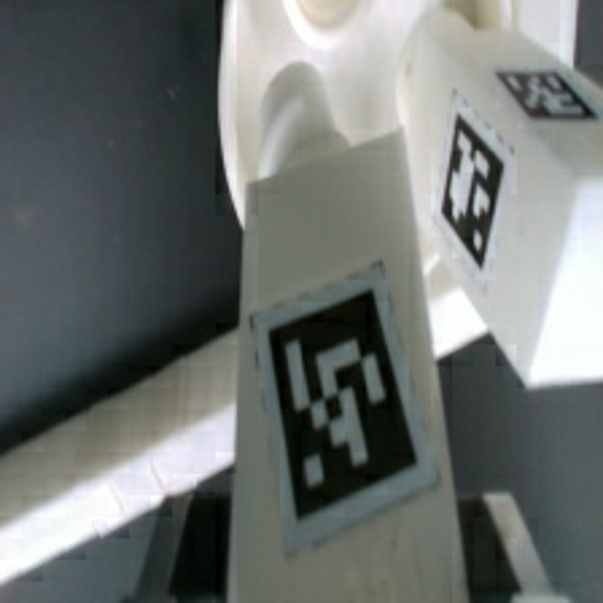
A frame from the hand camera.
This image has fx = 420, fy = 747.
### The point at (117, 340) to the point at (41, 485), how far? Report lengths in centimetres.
5

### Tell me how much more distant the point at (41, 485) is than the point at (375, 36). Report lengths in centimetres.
3

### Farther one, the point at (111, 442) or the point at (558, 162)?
point at (111, 442)

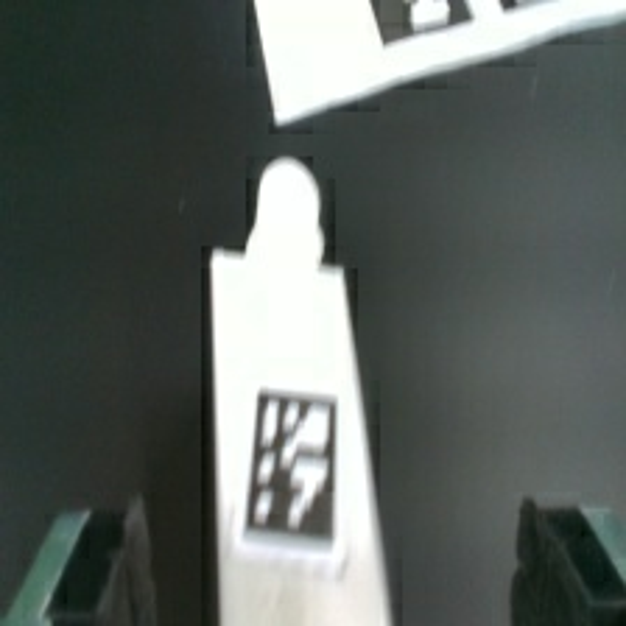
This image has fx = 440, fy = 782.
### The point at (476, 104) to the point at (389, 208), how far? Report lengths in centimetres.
5

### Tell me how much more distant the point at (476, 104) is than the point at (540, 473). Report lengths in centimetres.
5

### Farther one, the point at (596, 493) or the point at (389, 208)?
point at (389, 208)

